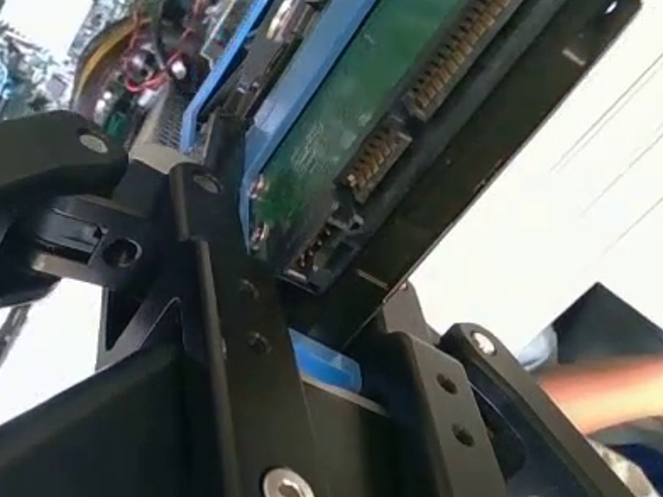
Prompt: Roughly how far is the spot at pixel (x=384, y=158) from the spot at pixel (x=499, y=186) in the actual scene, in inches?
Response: ~16.9in

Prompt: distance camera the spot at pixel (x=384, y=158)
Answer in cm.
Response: ~10.4cm

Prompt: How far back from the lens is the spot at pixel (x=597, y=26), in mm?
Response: ~92mm

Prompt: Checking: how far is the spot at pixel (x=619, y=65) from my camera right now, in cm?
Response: ~47.1cm

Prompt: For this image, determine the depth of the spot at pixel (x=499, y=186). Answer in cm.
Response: ~51.7cm

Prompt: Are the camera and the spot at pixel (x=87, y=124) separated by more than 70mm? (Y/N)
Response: Y

